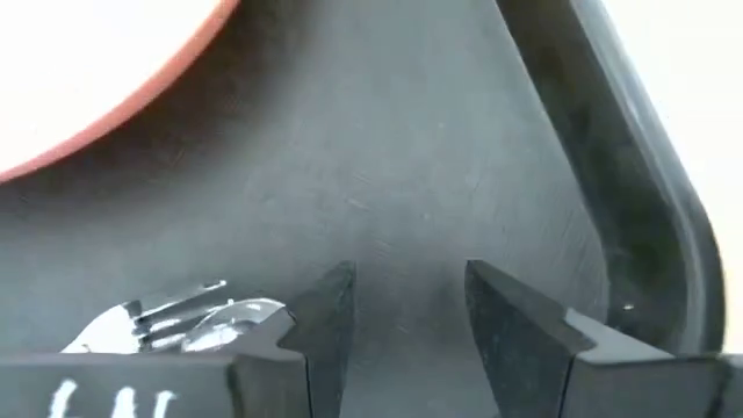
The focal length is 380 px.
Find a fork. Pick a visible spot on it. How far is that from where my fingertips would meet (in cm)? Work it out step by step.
Where the fingertips would meet: pixel (409, 274), depth ≈ 10.9 cm
Fork: pixel (145, 325), depth ≈ 12.0 cm
Ahead = object depth − fingertip depth = 12.0 − 10.9 = 1.1 cm
Right of the fingertips ≈ -8.4 cm
Down from the fingertips ≈ 1.9 cm
Straight-line distance = √(ahead² + right² + down²) = √(1.1² + (-8.4)² + 1.9²) = 8.7 cm
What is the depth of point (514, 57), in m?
0.14
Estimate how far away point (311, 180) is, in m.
0.13
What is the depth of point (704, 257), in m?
0.11
